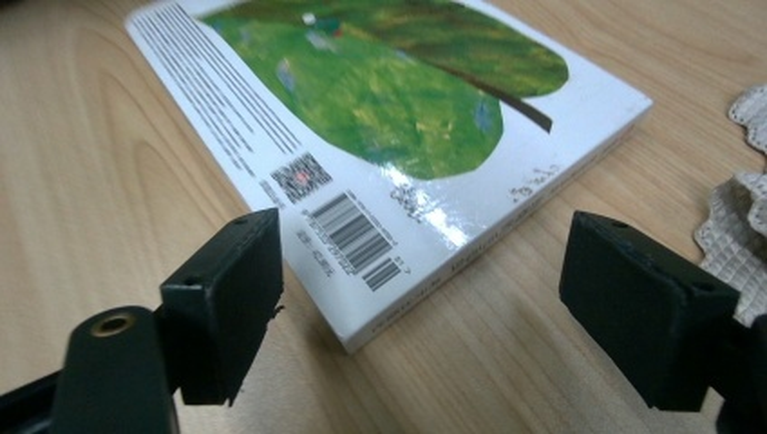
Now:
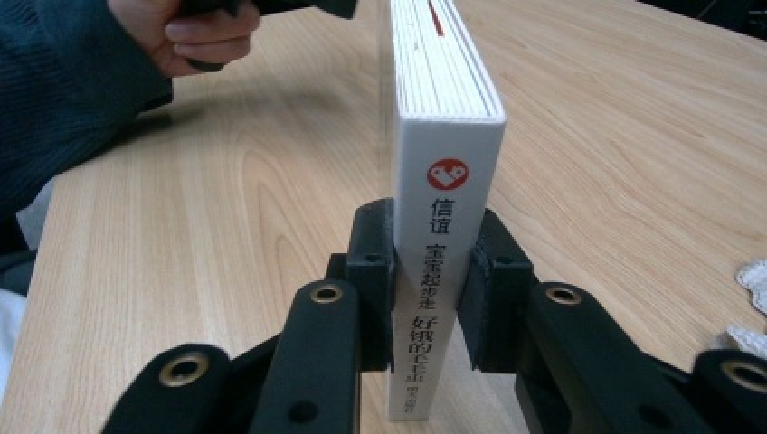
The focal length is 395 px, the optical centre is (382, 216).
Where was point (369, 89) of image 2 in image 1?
out of view
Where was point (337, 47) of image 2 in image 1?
out of view
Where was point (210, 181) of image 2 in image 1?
[26, 78]
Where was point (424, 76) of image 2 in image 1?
out of view
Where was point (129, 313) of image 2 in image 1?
out of view
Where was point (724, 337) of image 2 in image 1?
[726, 186]
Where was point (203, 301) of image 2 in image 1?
[32, 249]
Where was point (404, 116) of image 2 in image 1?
moved
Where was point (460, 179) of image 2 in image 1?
moved
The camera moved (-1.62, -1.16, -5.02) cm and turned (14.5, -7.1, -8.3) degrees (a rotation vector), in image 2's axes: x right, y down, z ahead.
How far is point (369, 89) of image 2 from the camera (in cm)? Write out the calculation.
Match in image 1: out of view, so can't triangulate
Depth ≈ 33.3 cm
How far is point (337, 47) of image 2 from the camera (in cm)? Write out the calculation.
Match in image 1: out of view, so can't triangulate
Depth ≈ 39.8 cm
